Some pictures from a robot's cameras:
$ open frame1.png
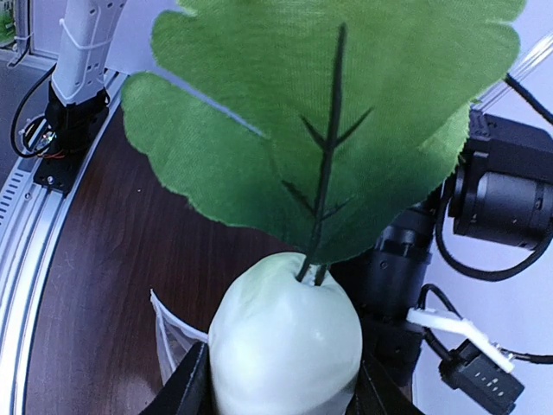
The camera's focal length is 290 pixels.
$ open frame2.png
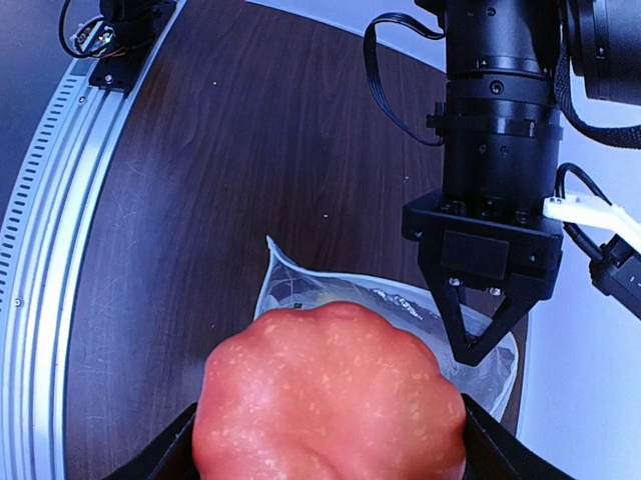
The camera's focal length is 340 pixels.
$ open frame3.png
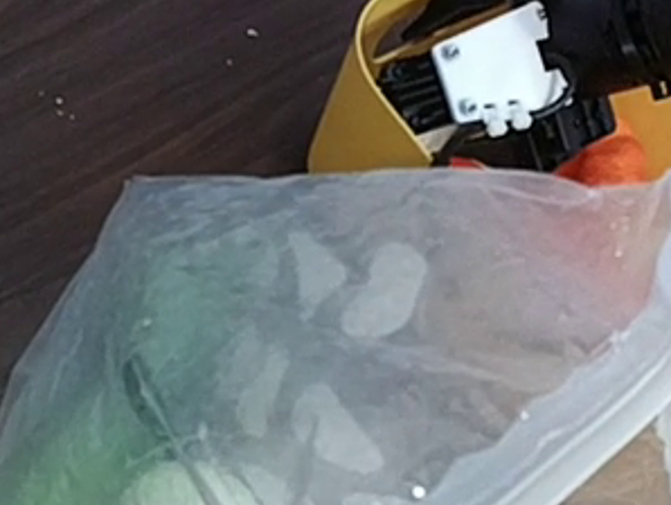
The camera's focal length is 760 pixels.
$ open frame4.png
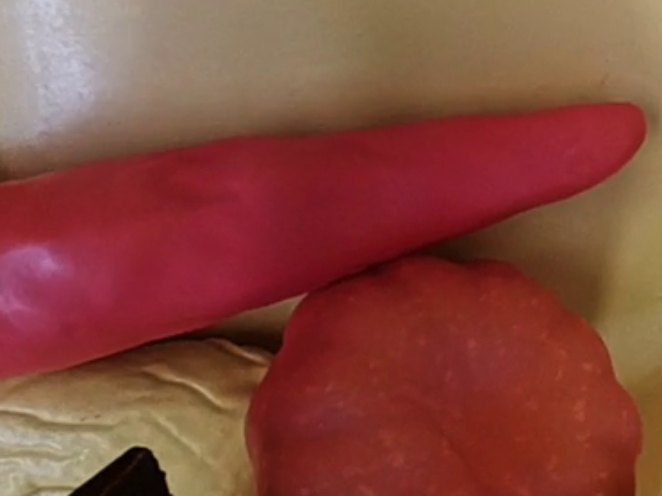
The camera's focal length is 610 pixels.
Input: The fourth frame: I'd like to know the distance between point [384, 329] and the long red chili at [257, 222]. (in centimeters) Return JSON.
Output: {"value_cm": 2.9}
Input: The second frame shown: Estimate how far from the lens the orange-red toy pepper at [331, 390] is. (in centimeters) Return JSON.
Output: {"value_cm": 7.3}
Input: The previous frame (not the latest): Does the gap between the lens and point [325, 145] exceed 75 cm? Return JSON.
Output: {"value": false}
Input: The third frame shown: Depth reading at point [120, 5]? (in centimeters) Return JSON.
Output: {"value_cm": 44.8}
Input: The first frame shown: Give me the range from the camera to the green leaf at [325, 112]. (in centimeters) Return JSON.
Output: {"value_cm": 5.9}
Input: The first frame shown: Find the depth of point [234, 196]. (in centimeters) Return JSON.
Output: {"value_cm": 7.4}
